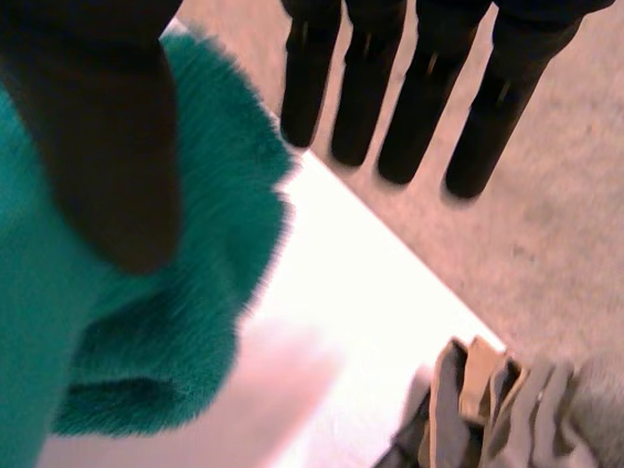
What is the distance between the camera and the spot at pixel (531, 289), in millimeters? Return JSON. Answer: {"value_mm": 577}
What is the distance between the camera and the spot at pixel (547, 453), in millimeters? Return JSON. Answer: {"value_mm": 213}
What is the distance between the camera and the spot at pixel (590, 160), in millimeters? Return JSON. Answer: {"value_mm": 516}
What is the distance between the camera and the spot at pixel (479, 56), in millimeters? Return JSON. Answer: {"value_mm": 549}
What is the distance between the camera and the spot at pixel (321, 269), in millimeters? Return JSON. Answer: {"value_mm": 449}
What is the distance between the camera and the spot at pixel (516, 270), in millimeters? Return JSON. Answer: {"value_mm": 581}
